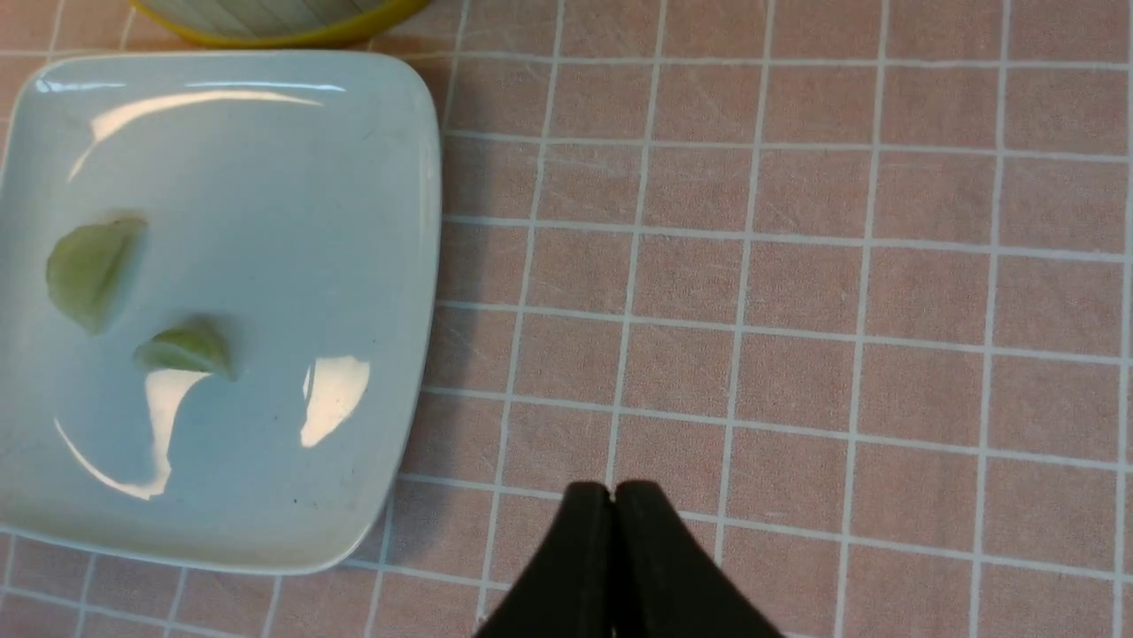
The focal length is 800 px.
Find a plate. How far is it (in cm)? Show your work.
Location: (265, 176)
Edges: (220, 52), (220, 571)
Span in the image = 571 - 52 = 519 px
True span ≈ 24.2 cm
Distance = focal length · true span / span in the image = 800 · 24.2 / 519 = 37.3 cm
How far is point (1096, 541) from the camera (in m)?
0.294
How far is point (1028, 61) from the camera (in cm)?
32.8
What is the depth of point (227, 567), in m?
0.349
